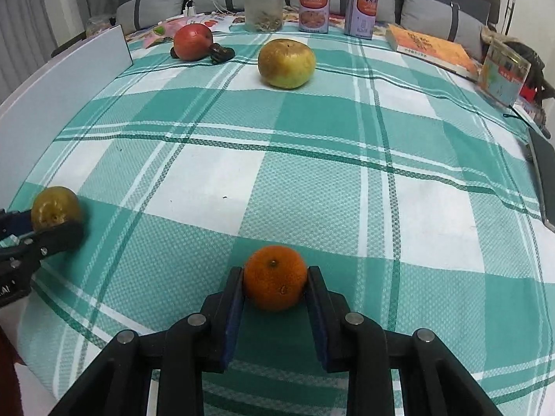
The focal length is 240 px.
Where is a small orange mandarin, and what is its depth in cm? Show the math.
Position in the image: (273, 282)
Opposite edges: (243, 278), (307, 278)
Span in the image = 307 - 243 = 64 px
Real span ≈ 2.9 cm
Distance = focal length * real span / span in the image = 240 * 2.9 / 64 = 10.9 cm
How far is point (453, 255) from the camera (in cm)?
12.9
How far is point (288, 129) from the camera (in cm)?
20.0
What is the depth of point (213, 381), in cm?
9.8
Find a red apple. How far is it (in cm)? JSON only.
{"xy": [192, 41], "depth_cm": 28.0}
